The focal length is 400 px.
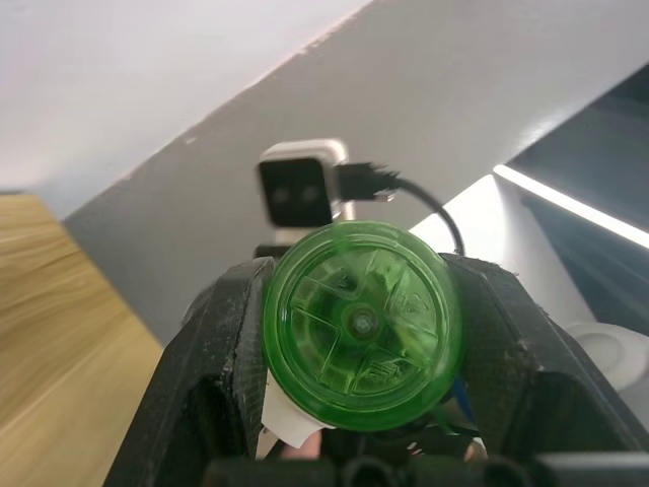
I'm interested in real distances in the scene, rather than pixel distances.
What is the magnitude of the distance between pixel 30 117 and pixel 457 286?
39.1 centimetres

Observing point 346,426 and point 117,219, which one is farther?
point 117,219

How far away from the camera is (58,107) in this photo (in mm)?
350

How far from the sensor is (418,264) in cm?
8.3

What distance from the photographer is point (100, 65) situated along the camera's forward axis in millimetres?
333

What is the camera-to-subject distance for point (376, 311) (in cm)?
8.4

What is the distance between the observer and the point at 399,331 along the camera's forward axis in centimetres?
8.3

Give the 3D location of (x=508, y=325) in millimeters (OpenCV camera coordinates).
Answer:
(31, 15, 67)

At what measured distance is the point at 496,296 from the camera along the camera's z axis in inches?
2.92

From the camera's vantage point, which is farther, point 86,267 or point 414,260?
point 86,267

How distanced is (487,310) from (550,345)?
0.01 m

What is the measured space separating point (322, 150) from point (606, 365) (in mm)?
227

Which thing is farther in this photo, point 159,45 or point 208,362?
point 159,45

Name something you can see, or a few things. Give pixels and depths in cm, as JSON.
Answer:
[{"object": "green bottle", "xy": [357, 325], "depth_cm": 8.4}]

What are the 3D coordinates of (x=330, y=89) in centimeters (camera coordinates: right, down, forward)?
(1.0, -24.4, 65.4)

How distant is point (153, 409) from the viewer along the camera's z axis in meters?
0.06

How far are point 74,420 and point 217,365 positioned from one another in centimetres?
35.8

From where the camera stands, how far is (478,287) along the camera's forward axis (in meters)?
0.08
